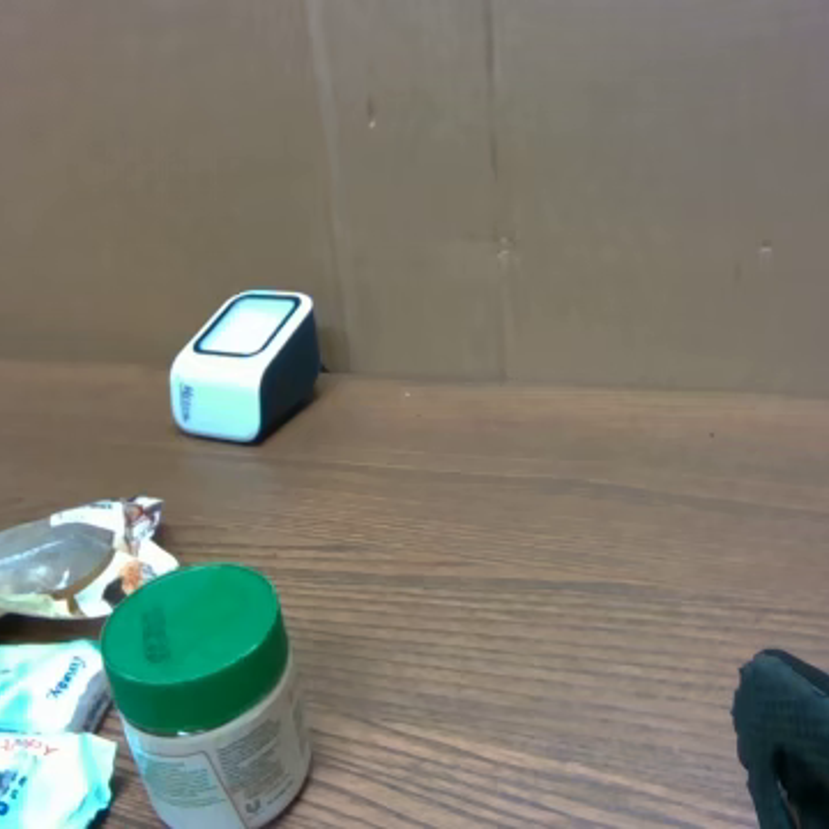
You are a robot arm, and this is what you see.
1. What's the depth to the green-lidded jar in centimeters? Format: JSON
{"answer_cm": 26.4}
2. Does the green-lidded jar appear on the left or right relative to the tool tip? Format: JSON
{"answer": "left"}
